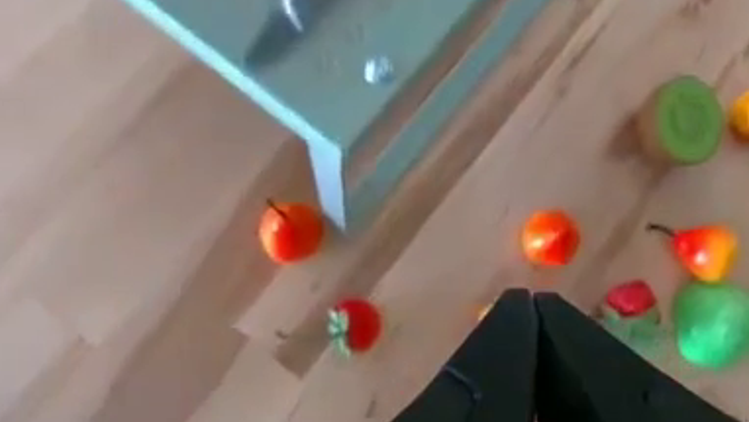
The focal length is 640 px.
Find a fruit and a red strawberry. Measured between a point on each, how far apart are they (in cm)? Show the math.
Fruit: at (291, 226), depth ~ 31.4 cm
Red strawberry: at (351, 316), depth ~ 31.6 cm
Gap in the image plane ~ 5.4 cm
Depth gap = 31.6 - 31.4 = 0.2 cm
Straight-line distance = sqrt(gap in the image plane**2 + depth gap**2) = sqrt(5.4**2 + 0.2**2) = 5.4 cm
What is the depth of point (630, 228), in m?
0.37
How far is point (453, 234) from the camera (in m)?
0.35
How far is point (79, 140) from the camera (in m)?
0.32
